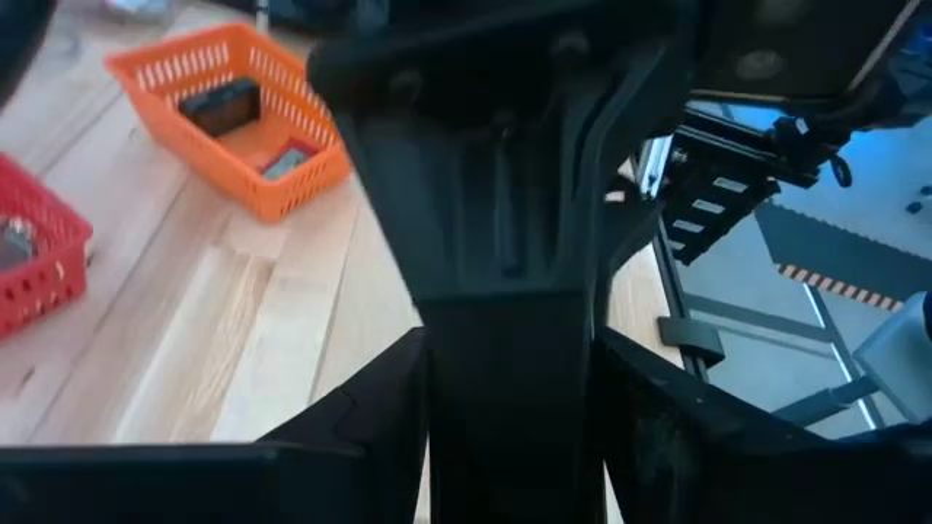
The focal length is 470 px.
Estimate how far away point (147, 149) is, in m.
0.346
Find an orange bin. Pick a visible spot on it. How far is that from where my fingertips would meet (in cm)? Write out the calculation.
Where the fingertips would meet: at (513, 348), depth ≈ 11.0 cm
Orange bin: at (172, 70), depth ≈ 34.3 cm
Ahead = object depth - fingertip depth = 34.3 - 11.0 = 23.3 cm
Right of the fingertips ≈ -22.8 cm
Down from the fingertips ≈ -16.3 cm
Straight-line distance = √(ahead² + right² + down²) = √(23.3² + (-22.8)² + (-16.3)²) = 36.4 cm
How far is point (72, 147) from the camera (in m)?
0.326
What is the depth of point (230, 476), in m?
0.035
